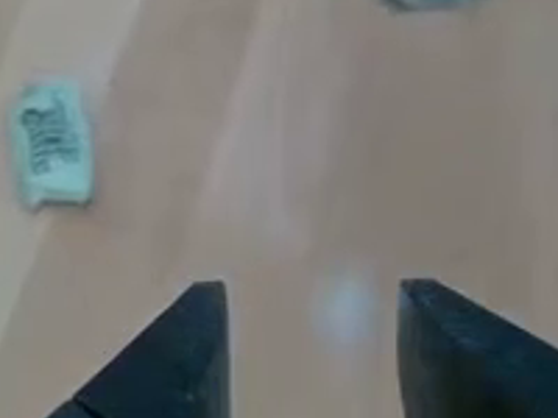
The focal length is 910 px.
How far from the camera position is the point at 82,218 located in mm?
323

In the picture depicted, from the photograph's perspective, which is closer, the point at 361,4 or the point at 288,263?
the point at 288,263

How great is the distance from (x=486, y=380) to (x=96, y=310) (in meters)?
0.239

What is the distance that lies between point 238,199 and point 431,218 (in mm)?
71

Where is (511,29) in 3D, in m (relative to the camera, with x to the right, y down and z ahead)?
(0.100, -0.078, 0.391)

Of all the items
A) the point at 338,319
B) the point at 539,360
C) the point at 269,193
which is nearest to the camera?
the point at 539,360

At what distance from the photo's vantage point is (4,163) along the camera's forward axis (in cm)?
33.1

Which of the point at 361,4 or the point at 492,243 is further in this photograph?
the point at 361,4

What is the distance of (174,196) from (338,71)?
90 mm

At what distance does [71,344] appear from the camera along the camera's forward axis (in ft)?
0.979

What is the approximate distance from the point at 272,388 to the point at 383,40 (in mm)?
160

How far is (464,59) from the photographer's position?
38.0 cm

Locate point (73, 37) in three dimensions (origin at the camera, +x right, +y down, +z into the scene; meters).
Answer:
(-0.085, -0.071, 0.364)

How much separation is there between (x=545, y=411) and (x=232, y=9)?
326 mm

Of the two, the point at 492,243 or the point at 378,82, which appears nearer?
the point at 492,243

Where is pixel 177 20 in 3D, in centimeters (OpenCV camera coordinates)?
(-4.3, -7.9, 37.5)

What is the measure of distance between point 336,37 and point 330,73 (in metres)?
0.021

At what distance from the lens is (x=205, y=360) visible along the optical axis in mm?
83

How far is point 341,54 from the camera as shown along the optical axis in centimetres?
37.4

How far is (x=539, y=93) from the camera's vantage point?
0.375m

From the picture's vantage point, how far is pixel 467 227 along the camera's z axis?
33.8 centimetres

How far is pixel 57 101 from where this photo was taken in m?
0.346

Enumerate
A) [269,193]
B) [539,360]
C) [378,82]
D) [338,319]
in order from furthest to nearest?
[378,82]
[269,193]
[338,319]
[539,360]
